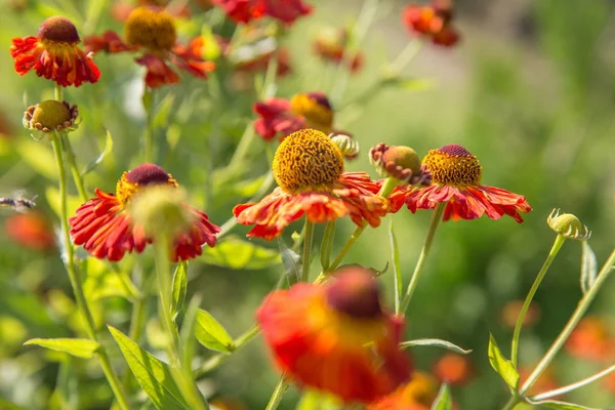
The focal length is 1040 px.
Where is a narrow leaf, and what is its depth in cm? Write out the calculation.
Location: (240, 255)
Endpoints: (203, 252), (279, 257)
Apparent span = √((279 − 203)² + (257 − 252)²) = 76 px
True span ≈ 2.7 cm
Distance = focal length × true span / apparent span = 1040 × 2.7 / 76 = 36.9 cm
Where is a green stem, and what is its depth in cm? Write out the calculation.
Location: (531, 296)
Endpoints: (513, 365), (559, 234)
Apparent span = √((559 − 513)² + (365 − 234)²) = 139 px
True span ≈ 3.9 cm
Distance = focal length × true span / apparent span = 1040 × 3.9 / 139 = 29.2 cm
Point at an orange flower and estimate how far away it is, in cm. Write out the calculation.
Location: (311, 189)
Endpoints: (233, 209), (374, 182)
Apparent span = √((374 − 233)² + (209 − 182)²) = 144 px
True span ≈ 4.0 cm
Distance = focal length × true span / apparent span = 1040 × 4.0 / 144 = 28.9 cm
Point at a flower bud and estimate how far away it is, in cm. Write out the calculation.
Location: (161, 211)
Endpoints: (132, 199), (191, 223)
Apparent span = √((191 − 132)² + (223 − 199)²) = 64 px
True span ≈ 1.4 cm
Distance = focal length × true span / apparent span = 1040 × 1.4 / 64 = 22.8 cm
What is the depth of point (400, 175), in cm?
27.6
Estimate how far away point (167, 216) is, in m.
0.224
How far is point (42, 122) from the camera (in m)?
0.300
